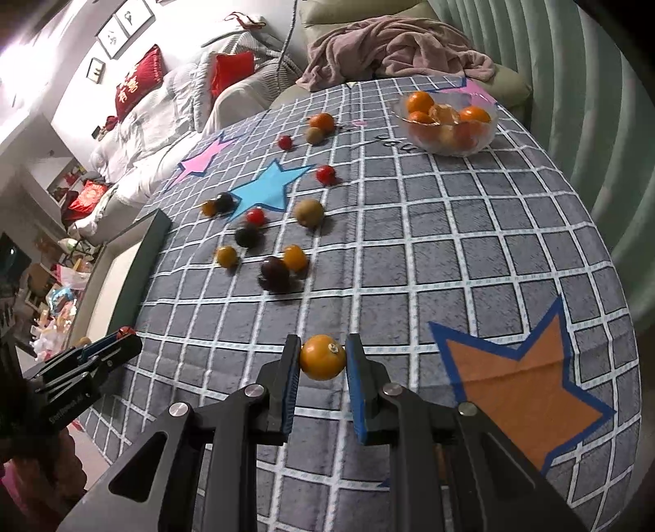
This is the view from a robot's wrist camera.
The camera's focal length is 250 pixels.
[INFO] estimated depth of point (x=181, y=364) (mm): 196
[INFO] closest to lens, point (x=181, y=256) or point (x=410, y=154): point (x=410, y=154)
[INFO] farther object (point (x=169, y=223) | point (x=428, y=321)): point (x=169, y=223)
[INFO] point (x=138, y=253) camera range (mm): 289
